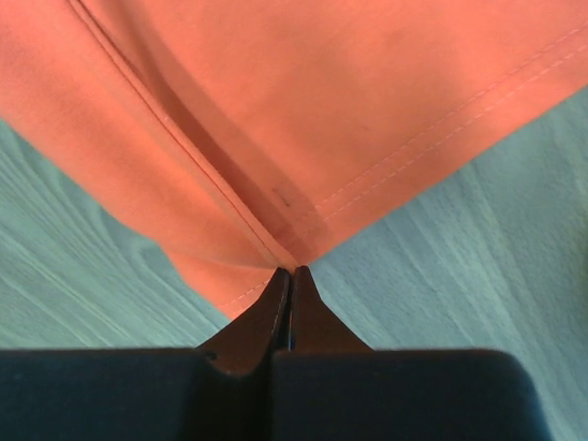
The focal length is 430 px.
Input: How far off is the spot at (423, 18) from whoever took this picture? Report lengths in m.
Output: Estimated at 0.128 m.
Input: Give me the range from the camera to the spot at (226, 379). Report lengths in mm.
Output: 42 mm, roughly.
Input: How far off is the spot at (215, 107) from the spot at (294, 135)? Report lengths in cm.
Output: I'd say 2.9 cm.
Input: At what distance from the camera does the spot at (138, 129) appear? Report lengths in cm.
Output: 15.0 cm, roughly.
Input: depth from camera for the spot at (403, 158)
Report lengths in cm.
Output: Somewhere near 15.1 cm.
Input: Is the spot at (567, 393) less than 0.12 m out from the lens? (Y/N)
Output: N
